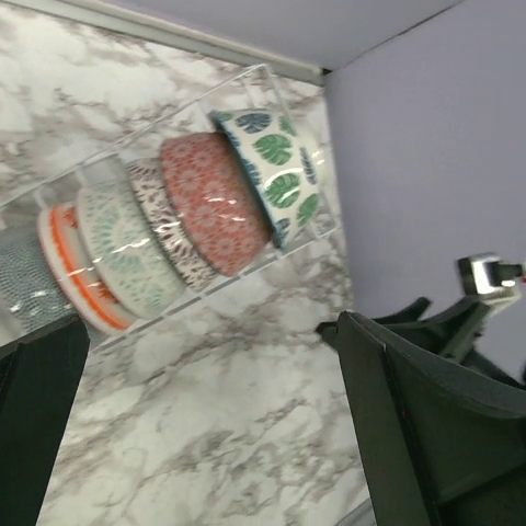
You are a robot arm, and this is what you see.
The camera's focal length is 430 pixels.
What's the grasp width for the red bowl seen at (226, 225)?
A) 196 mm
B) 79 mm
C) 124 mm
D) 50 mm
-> D)
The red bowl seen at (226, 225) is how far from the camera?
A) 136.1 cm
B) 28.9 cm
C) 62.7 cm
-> B)
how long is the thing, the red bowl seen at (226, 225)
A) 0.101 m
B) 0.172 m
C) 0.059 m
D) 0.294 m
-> A)
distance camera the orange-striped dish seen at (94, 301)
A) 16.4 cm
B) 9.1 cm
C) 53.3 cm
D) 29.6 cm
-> D)
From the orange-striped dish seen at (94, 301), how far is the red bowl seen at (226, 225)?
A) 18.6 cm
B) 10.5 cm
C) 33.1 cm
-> B)
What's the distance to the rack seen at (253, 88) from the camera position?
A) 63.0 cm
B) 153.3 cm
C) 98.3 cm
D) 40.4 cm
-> A)
